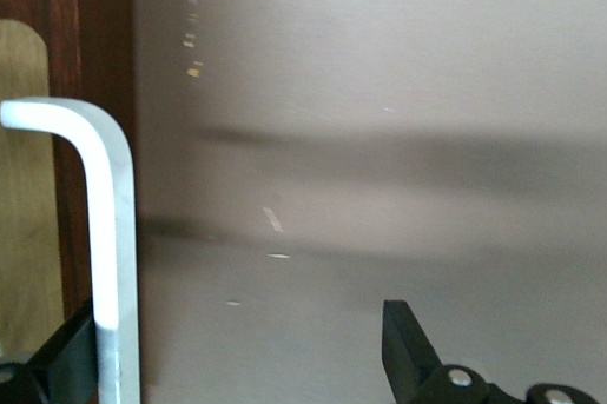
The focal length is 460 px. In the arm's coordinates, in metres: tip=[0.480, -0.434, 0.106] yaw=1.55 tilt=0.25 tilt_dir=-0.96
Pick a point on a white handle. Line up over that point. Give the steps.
White handle: pixel (81, 123)
Going straight down, the gripper lands at: (298, 197)
Offset right in the picture ≈ -0.037 m
Offset up in the picture ≈ 0.074 m
Picture right, in the arm's axes = (cos(yaw), sin(yaw)) = (cos(1.55), sin(1.55)) = (0.021, 1.000)
Picture up, in the arm's axes = (-sin(yaw), cos(yaw)) = (-1.000, 0.021)
Move = offset right × picture right + offset up × picture up = -0.037 × (0.021, 1.000) + 0.074 × (-1.000, 0.021) = (-0.075, -0.035) m
Goal = tip + move = (0.480, -0.434) + (-0.075, -0.035) = (0.405, -0.469) m
Length of the move = √((-0.075)² + (-0.035)²) = 0.083 m
Already lined up (within 0.02 m)? 0.083 ≥ 0.02, so no
